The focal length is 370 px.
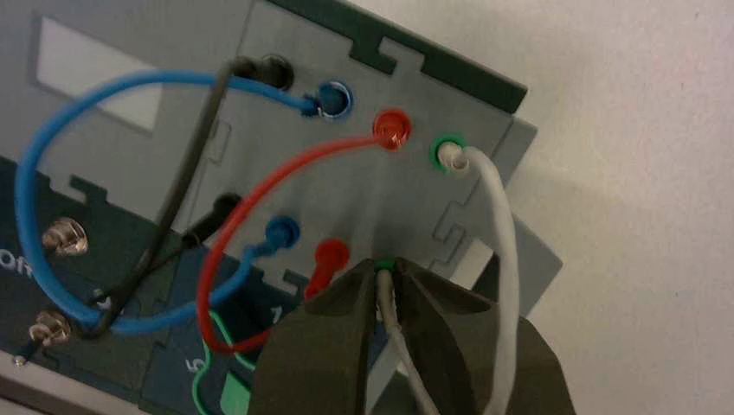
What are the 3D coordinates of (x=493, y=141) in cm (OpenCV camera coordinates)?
(4.7, -2.3, 13.4)

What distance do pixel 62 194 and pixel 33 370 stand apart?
256mm

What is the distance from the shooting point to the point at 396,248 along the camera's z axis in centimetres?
15.0

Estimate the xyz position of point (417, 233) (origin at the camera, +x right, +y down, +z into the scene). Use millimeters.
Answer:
(21, 11, 148)

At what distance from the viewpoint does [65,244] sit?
158 mm

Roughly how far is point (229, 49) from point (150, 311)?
125 millimetres

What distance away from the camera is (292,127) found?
139 mm

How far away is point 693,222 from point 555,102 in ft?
0.379

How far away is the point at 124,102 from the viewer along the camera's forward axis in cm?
14.3

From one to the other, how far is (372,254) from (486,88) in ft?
0.251

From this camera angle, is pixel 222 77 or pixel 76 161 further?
pixel 76 161

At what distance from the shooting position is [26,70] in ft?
0.467

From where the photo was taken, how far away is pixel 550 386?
69mm

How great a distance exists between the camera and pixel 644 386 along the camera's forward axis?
260 mm

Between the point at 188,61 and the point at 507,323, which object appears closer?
the point at 507,323

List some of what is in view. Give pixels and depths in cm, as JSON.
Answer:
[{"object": "green-ringed back socket", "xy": [448, 152], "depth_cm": 13.1}, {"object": "back red plug", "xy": [392, 127], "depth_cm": 13.3}]

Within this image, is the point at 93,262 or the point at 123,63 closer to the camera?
the point at 123,63

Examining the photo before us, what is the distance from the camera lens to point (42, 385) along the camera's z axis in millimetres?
313
